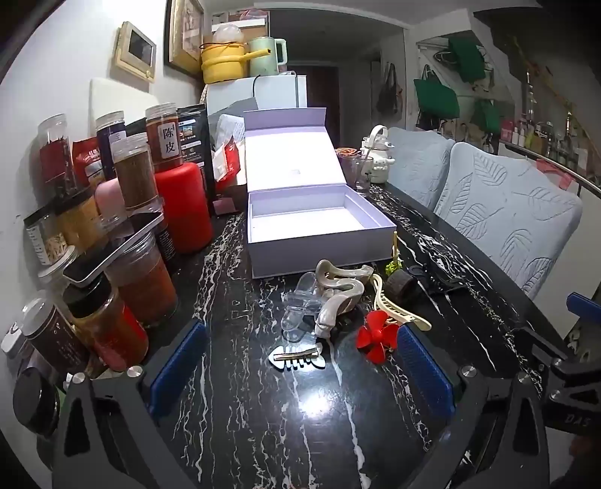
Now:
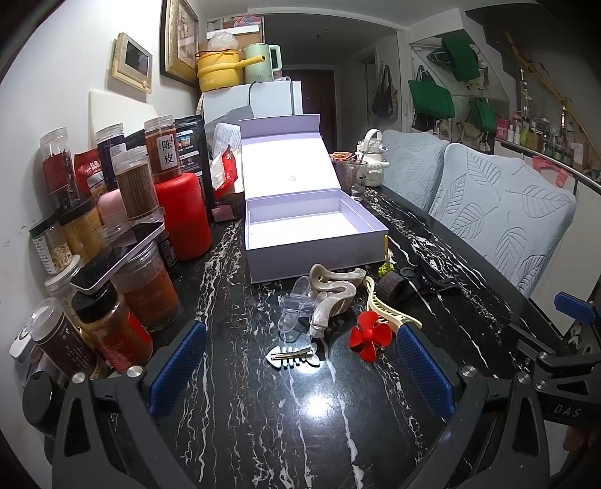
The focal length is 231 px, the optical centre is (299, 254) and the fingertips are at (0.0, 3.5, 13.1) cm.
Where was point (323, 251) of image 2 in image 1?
[329, 246]
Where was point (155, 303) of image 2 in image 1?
[152, 297]
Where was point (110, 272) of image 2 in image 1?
[103, 264]
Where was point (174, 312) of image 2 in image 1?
[171, 307]
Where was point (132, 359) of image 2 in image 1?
[126, 356]
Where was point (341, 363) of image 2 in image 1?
[348, 364]
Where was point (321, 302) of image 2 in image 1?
[328, 300]
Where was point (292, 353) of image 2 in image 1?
[296, 354]
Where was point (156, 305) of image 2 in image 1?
[153, 299]
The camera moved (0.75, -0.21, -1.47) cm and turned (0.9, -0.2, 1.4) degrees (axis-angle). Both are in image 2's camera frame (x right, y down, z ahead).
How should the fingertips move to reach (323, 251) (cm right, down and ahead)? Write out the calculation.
In image 1: (329, 246)
Lens distortion: small
Without the rotation = (329, 246) rotated by (-0.9, 0.2, -1.4) degrees = (330, 249)
Disparity in x = 330 - 323 = 7 px, too small to triangulate
Estimated depth ≈ 33.7 cm
Right of the camera = (x - centre x) × depth / focal length = (323 - 299) × 33.7 / 231 = 3.5 cm
Down from the camera = (y - centre y) × depth / focal length = (251 - 254) × 33.7 / 231 = -0.4 cm
From the fingertips = (right, down, depth) - fingertips = (3.5, -0.4, 33.7) - (0.0, 3.5, 13.1) = (3.5, -3.9, 20.6) cm
Between the fingers? no
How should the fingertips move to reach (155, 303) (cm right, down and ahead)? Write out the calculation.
In image 1: (152, 297)
Lens distortion: too large to triangulate
Estimated depth ≈ 24.6 cm
Right of the camera ≈ -18.1 cm
Down from the camera ≈ 6.1 cm
From the fingertips = (right, down, depth) - fingertips = (-18.1, 6.1, 24.6) - (0.0, 3.5, 13.1) = (-18.1, 2.6, 11.5) cm
Between the fingers? no
